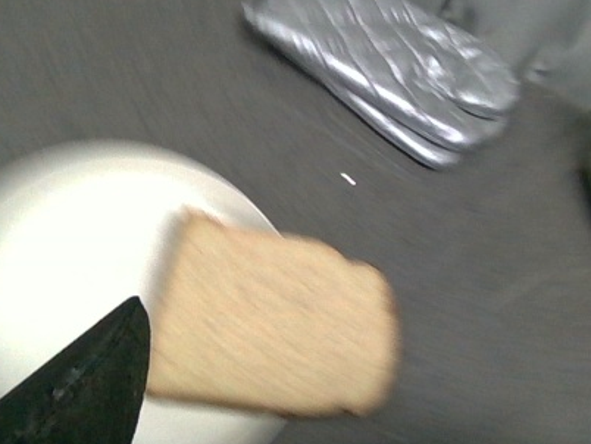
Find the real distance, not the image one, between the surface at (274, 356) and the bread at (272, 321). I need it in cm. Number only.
2.0
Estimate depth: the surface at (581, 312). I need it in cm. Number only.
49.8
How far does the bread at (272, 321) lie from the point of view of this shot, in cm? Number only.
32.8
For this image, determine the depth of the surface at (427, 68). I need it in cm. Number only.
51.6
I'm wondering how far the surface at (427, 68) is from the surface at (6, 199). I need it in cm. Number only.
35.9
